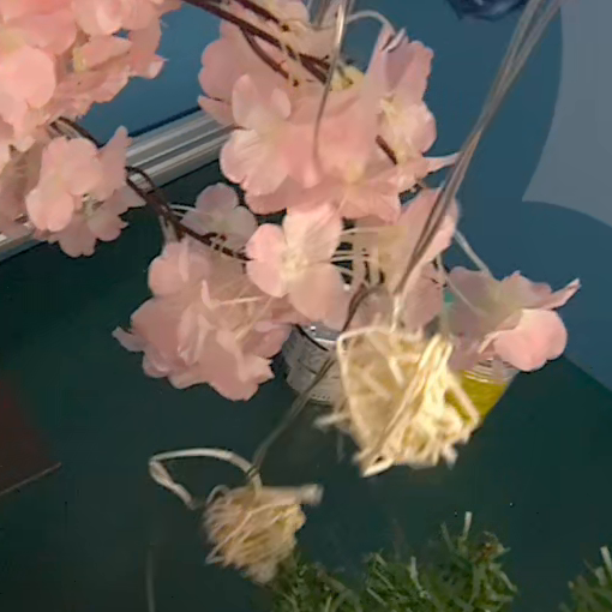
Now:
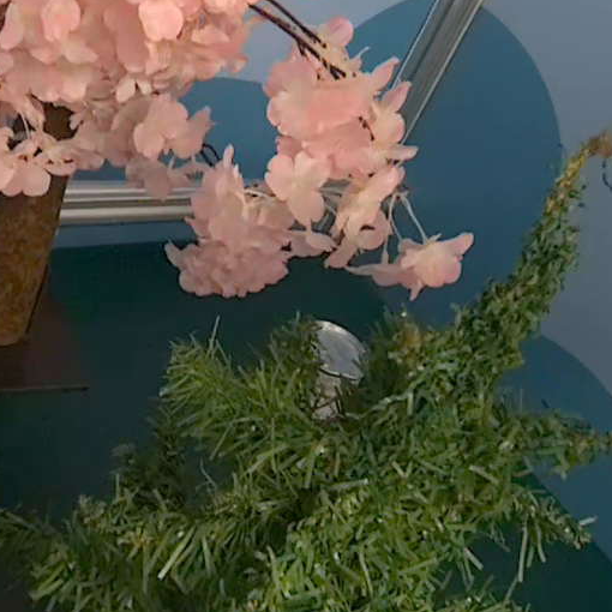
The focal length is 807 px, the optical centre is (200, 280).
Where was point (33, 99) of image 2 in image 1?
out of view
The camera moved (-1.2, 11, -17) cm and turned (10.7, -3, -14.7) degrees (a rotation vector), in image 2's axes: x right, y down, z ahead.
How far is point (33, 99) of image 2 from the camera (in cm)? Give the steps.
Same point in image 1: out of view, so can't triangulate
Depth by eye ≈ 51.4 cm
